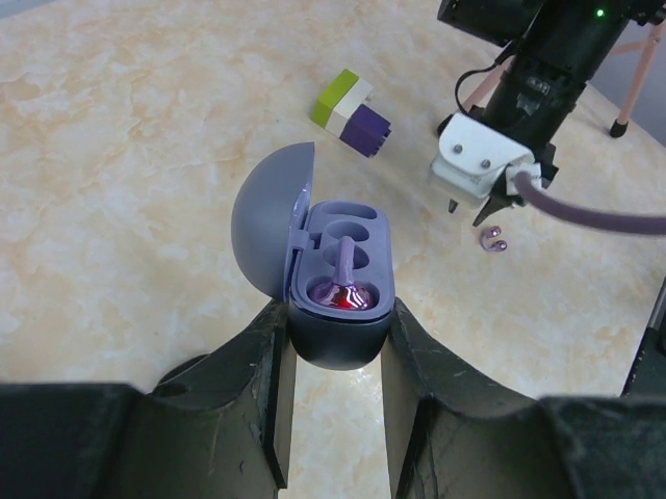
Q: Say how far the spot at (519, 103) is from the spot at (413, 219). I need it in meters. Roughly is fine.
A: 0.18 m
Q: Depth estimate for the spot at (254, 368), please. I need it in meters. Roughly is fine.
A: 0.09 m
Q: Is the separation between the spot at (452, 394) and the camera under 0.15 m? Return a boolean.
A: True
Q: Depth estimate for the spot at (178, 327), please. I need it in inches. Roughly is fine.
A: 14 in
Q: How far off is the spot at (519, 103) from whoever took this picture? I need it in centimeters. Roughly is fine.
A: 32 cm
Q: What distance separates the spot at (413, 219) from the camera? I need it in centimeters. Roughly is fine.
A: 48 cm
